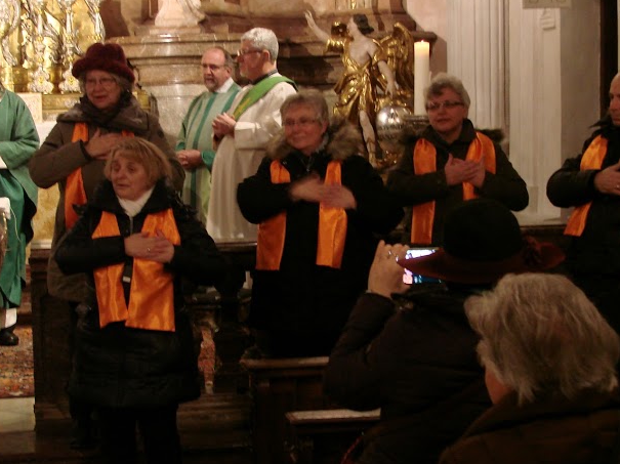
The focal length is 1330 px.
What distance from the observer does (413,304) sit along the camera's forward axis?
3.02 metres

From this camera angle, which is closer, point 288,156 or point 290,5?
point 288,156

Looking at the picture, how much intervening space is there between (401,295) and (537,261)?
0.34m

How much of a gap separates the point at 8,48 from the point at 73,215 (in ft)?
16.5

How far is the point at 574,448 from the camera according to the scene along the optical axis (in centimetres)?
230

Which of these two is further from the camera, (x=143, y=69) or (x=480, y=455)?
(x=143, y=69)

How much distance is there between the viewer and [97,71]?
524 centimetres

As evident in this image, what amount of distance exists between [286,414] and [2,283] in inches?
160

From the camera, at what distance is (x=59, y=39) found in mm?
9828

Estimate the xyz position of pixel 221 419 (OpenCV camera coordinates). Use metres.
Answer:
(-0.36, 0.77, 5.48)

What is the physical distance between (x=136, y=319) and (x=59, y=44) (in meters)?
5.67

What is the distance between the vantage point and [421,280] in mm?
3360

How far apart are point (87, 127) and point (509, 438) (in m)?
3.32

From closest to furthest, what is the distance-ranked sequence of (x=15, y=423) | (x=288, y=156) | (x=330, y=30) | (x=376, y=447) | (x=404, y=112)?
(x=376, y=447) → (x=288, y=156) → (x=15, y=423) → (x=404, y=112) → (x=330, y=30)

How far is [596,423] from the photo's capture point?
2.33 m

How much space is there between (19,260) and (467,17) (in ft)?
10.9

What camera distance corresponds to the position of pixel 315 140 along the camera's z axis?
4901 mm

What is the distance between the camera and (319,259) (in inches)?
188

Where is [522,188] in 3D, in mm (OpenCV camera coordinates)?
(816, -166, 5124)

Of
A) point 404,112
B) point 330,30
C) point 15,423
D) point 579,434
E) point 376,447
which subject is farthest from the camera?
point 330,30

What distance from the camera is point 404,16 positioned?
32.7ft

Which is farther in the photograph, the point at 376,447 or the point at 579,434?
the point at 376,447

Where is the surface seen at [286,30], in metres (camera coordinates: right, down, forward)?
(-0.19, -1.59, 10.44)
